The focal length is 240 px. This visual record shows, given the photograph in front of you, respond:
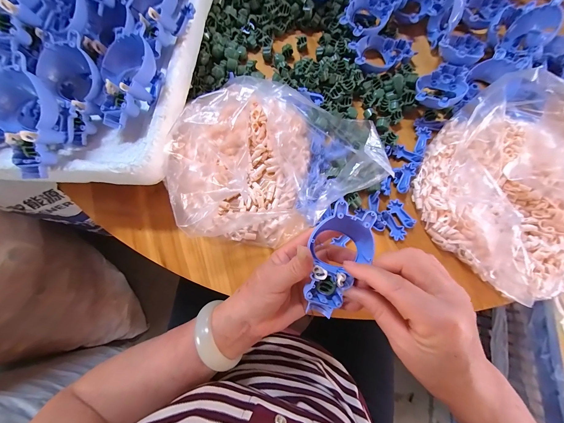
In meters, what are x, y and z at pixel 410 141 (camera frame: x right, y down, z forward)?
(0.176, -0.096, 0.335)

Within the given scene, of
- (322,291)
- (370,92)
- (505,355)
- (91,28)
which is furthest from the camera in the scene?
(505,355)

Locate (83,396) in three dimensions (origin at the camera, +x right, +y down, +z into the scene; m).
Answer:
(-0.199, 0.185, 0.244)

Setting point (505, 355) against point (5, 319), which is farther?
point (505, 355)

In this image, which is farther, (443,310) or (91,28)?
(91,28)

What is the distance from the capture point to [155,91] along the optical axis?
26.5cm

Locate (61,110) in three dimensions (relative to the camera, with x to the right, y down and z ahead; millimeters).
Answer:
(-215, -99, 237)

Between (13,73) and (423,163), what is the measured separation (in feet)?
1.417

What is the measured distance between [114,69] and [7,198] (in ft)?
1.219

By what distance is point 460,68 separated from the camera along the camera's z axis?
0.337m

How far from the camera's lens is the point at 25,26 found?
0.743 ft

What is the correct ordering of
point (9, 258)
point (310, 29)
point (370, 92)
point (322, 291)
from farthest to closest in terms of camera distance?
point (9, 258)
point (310, 29)
point (370, 92)
point (322, 291)

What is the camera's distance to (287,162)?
1.010ft

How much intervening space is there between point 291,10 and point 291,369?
0.527m

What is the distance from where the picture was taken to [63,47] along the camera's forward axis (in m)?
0.237

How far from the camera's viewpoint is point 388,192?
30.4 cm

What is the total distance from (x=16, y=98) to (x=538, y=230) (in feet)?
1.870

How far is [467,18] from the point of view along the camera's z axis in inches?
15.03

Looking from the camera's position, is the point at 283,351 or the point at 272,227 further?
the point at 283,351

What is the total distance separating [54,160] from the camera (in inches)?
9.09

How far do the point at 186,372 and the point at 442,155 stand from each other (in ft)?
1.244

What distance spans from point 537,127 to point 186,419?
482 mm

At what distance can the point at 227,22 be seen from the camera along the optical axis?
371 millimetres
